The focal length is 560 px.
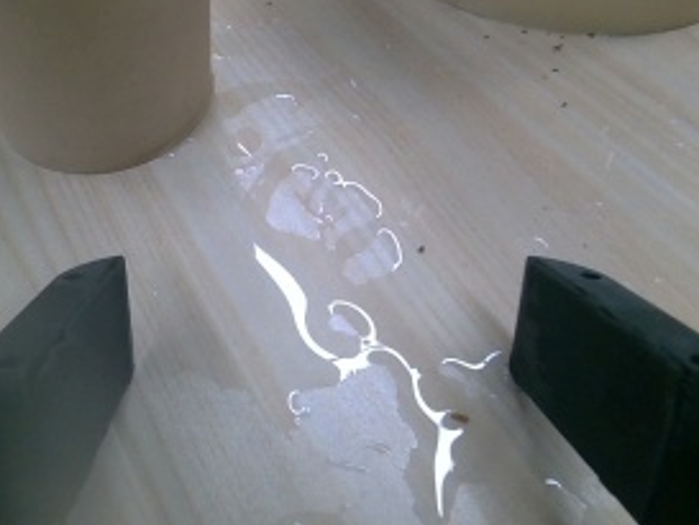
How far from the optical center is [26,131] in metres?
0.108

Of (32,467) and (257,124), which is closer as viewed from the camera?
(32,467)

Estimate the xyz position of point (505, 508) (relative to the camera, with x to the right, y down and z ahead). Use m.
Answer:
(0.025, 0.041, 0.097)

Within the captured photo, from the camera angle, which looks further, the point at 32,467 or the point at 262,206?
the point at 262,206

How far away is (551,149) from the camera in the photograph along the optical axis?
13.8cm

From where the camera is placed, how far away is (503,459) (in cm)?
10.1

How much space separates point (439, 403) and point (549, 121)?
7.8cm

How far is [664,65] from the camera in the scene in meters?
0.157

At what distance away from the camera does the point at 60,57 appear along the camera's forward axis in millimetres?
91

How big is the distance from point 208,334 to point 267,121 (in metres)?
0.056

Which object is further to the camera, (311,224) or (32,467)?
(311,224)

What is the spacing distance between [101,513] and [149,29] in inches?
3.35

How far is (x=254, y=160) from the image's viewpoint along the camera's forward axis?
0.127 m

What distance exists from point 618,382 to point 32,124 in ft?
0.362

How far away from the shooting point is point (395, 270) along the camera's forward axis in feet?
0.384

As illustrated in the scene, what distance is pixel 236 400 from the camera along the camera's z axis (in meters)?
0.100

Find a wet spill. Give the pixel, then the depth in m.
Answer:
[346,300], 0.112 m

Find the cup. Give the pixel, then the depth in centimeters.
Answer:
[78,57], 9.2 centimeters

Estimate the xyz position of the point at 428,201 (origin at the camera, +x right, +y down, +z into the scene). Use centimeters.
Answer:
(1.7, -1.4, 12.7)
